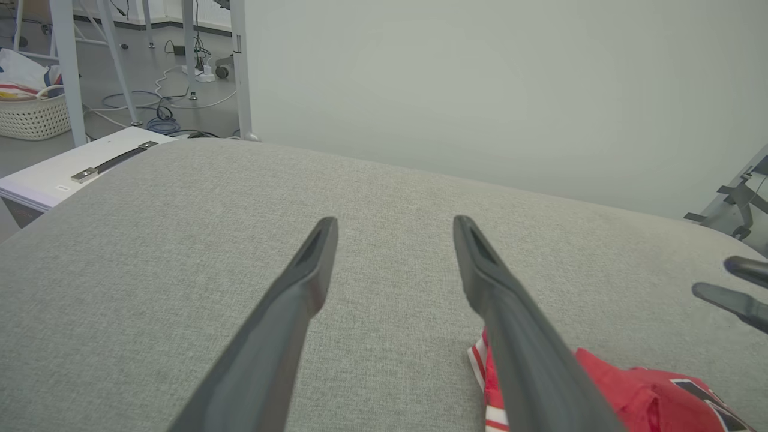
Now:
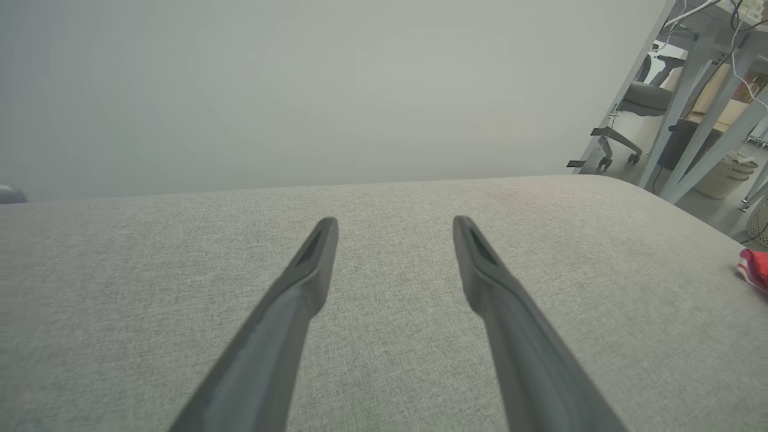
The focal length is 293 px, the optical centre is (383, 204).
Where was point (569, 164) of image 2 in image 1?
[687, 216]
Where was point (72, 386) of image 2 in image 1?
[362, 232]
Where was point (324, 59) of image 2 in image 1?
[479, 87]
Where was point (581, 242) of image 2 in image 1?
[664, 263]
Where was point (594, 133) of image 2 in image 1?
[721, 190]
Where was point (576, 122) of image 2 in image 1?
[704, 175]
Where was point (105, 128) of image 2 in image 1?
[322, 112]
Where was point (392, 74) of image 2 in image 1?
[529, 105]
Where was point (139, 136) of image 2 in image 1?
[340, 121]
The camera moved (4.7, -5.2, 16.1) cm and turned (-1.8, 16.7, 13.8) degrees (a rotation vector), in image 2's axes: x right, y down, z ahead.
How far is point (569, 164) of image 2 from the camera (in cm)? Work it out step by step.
Same point in image 1: (687, 216)
Lens distortion: too large to triangulate
Depth: about 77.3 cm
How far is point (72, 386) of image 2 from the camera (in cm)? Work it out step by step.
Same point in image 1: (362, 232)
Lens distortion: too large to triangulate
Depth: about 13.0 cm
